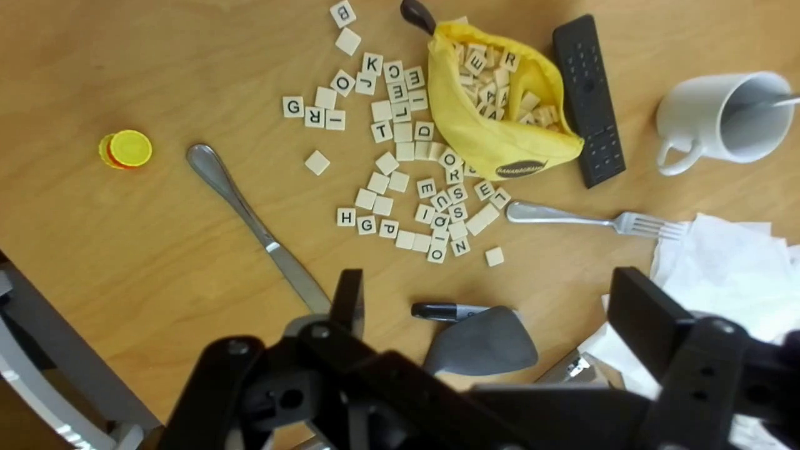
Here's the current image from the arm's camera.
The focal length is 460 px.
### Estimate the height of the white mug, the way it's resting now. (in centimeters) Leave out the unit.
11.0

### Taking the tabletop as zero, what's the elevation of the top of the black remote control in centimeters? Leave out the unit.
2.2

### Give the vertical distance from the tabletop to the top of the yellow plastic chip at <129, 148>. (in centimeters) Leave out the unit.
1.8

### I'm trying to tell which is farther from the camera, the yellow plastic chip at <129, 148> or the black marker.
black marker

